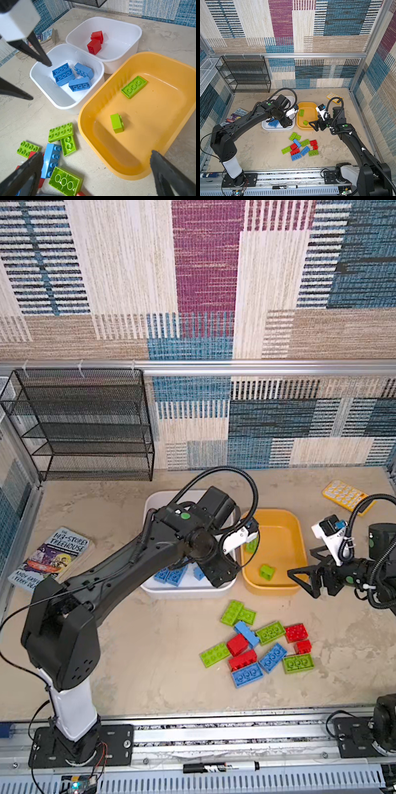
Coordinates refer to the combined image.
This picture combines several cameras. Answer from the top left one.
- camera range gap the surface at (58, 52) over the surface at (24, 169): 33.1 centimeters.
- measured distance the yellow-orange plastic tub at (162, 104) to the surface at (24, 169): 28.0 centimeters.
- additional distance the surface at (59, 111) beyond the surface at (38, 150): 5.1 centimeters.
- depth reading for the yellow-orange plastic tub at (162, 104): 26.4 centimeters.
